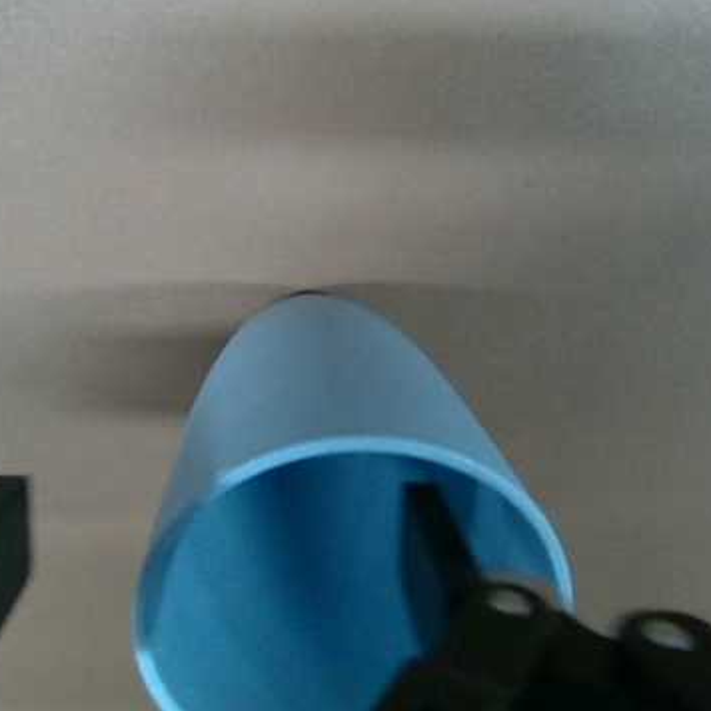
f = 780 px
**Question:** Is the tool tip left of the blue cup located at 318,418? Return JSON.
**Answer:** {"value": true}

**Question:** How far back from the lens is the blue cup located at 318,418, in inches? A rough figure will do. Return JSON.
**Answer:** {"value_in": 5}

